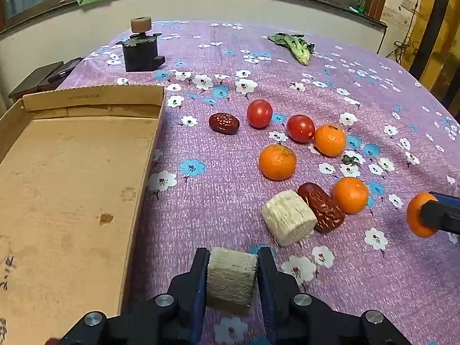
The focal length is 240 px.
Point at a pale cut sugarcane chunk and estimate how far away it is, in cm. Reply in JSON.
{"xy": [231, 283], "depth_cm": 10.0}
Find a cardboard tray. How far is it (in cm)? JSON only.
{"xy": [51, 187], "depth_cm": 17.0}
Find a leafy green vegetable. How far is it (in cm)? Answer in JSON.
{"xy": [297, 45], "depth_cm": 43.3}
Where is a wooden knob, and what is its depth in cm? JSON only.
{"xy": [141, 24], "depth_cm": 28.2}
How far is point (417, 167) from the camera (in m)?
0.224
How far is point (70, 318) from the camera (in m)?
0.112
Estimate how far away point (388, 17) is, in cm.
94.0
